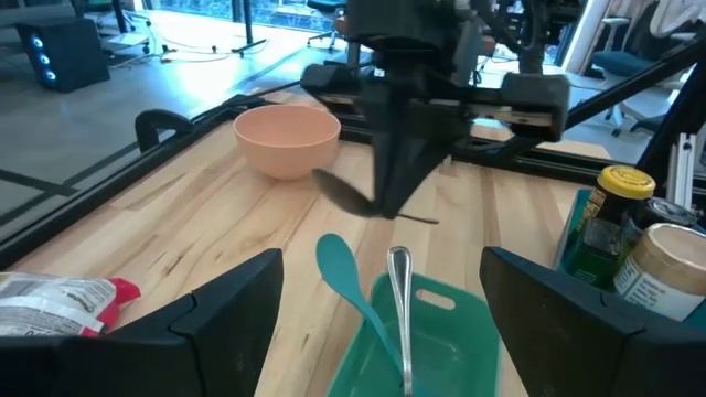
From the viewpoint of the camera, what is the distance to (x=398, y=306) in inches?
11.45

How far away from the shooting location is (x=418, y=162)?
23.6cm

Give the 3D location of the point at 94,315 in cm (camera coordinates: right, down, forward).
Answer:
(-21.3, 9.3, 28.8)

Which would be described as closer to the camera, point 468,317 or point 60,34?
point 468,317

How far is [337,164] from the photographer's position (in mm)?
571

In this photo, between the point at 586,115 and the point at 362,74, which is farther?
the point at 586,115

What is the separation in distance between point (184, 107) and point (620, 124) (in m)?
3.636

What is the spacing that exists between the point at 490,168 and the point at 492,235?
187 millimetres

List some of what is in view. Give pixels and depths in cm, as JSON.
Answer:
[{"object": "teal spoon", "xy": [341, 268], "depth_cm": 30.8}, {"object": "metal spoon", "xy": [399, 292], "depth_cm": 29.4}]

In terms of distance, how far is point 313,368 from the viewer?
0.958ft

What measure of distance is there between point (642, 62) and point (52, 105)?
4.797 metres

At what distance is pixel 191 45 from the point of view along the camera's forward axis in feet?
13.745

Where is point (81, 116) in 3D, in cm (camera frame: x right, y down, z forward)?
(-204.4, -63.9, 263.2)

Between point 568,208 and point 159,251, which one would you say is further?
point 568,208

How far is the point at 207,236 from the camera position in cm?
41.0

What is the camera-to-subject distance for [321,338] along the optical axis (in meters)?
0.316

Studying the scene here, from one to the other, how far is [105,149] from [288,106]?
2278 mm

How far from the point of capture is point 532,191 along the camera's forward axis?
1.804 ft
